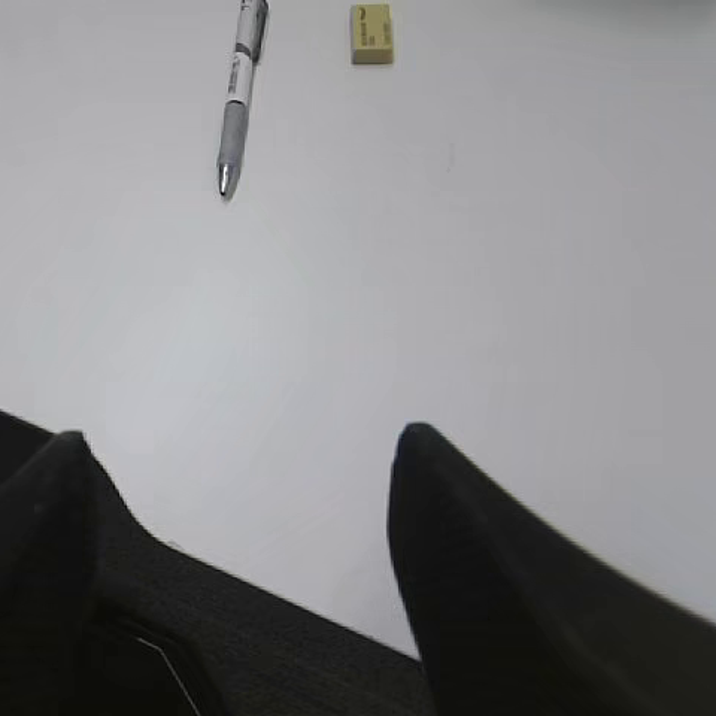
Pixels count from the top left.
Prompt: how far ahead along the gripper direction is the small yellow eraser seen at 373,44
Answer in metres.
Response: ~0.324m

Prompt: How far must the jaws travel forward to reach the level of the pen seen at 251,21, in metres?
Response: ~0.342m

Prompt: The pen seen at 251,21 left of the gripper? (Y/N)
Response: N

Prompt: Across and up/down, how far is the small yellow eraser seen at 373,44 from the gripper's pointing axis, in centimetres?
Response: 7.6cm to the right and 5.0cm up

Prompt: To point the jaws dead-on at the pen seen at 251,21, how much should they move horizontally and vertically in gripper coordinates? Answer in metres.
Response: 0.011m to the right and 0.060m up

